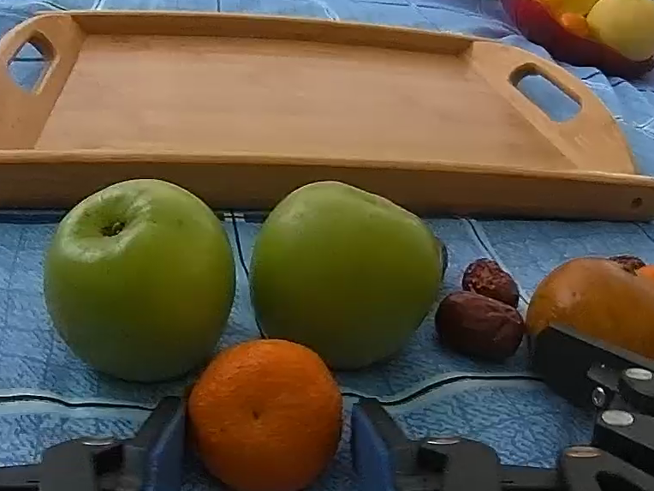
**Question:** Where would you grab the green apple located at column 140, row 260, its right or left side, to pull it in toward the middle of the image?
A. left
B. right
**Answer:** B

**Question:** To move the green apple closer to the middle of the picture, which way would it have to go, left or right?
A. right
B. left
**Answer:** A

